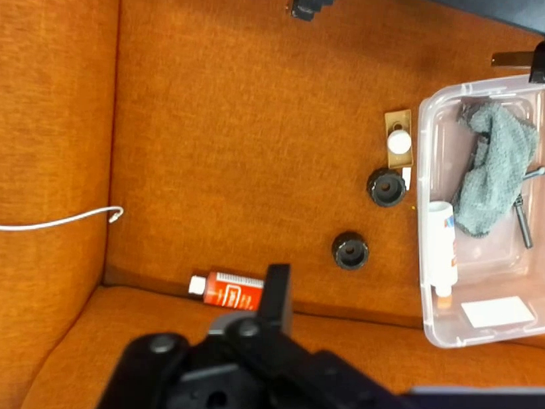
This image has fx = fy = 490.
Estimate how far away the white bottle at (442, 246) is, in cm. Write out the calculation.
Physical size: about 16.7 cm
Endpoints: (441, 201), (444, 304)
Size in pixels = sqrt((444 - 441)^2 + (304 - 201)^2) = 103 px
Distance = focal length * physical size / size in pixels = 490 * 16.7 / 103 = 79.4 cm
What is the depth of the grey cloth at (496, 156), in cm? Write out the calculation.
Physical size: about 20.4 cm
Endpoints: (492, 229), (500, 103)
Size in pixels = sqrt((500 - 492)^2 + (229 - 103)^2) = 126 px
Distance = focal length * physical size / size in pixels = 490 * 20.4 / 126 = 79.3 cm
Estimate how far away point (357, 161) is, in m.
0.79
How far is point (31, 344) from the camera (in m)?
0.68
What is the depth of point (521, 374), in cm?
82.8
